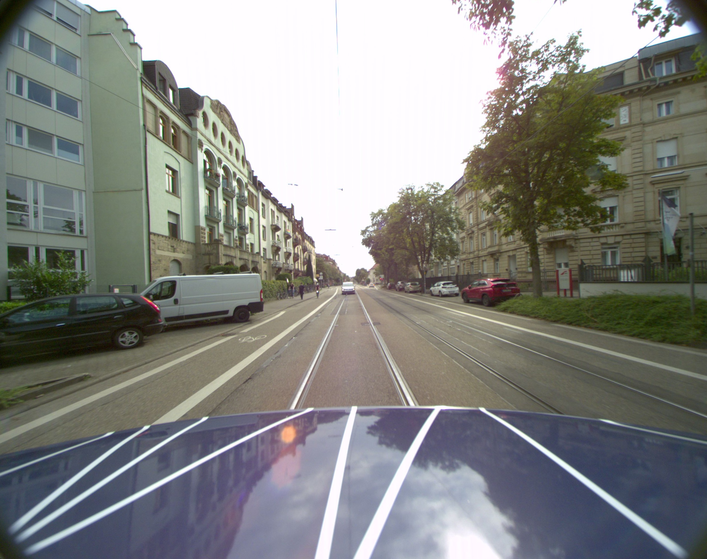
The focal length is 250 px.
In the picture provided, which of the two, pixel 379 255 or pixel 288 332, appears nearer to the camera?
pixel 288 332

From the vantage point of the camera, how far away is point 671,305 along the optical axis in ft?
21.9

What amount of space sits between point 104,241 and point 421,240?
2669cm

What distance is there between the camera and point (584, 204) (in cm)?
1105

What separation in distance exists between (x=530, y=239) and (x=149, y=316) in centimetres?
1545

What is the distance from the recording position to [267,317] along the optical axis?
1371 cm

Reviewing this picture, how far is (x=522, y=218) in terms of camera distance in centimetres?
1269

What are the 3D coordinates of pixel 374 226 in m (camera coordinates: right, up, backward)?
(3.65, 10.48, -47.18)

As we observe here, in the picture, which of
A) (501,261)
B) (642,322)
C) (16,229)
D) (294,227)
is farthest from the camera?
(294,227)

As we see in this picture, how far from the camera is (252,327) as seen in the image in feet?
35.2

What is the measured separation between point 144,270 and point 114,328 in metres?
12.0

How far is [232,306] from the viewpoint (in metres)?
10.8

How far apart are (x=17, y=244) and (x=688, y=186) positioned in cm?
4383

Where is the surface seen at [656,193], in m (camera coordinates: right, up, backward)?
(23.60, 6.91, -19.43)

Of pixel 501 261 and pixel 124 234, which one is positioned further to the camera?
pixel 501 261

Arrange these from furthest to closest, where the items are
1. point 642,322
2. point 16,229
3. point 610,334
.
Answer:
point 16,229
point 610,334
point 642,322

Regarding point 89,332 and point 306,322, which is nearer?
point 89,332

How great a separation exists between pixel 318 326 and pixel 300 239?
2300 inches

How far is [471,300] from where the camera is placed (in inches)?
638

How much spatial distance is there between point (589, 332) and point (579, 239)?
738 inches

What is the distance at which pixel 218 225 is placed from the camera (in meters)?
24.3

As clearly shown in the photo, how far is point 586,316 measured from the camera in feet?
27.8

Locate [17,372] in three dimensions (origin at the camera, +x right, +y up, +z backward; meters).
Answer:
(-7.74, -2.07, -5.70)
